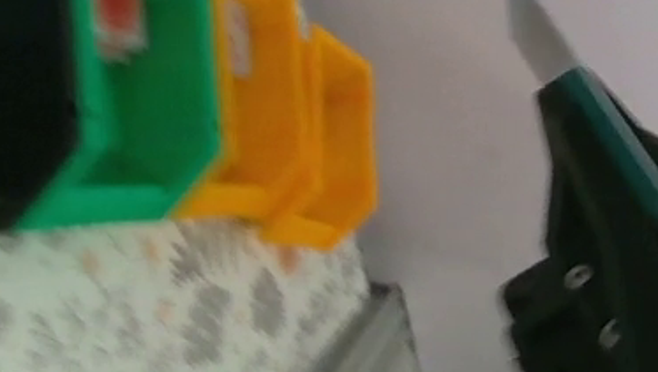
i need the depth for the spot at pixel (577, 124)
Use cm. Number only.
15.4
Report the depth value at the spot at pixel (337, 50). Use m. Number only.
0.674
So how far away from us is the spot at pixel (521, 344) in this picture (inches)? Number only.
8.4
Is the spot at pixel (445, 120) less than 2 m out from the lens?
yes
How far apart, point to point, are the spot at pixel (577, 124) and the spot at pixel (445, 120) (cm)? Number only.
70.9
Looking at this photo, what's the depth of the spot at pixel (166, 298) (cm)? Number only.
55.8
